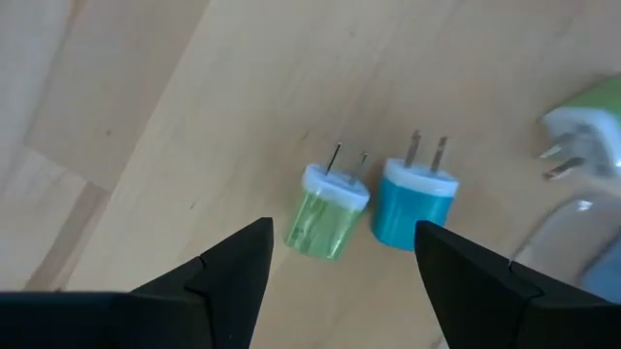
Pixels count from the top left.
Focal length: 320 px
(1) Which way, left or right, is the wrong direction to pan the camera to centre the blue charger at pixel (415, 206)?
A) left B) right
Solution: A)
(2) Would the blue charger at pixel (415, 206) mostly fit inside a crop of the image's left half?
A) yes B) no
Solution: B)
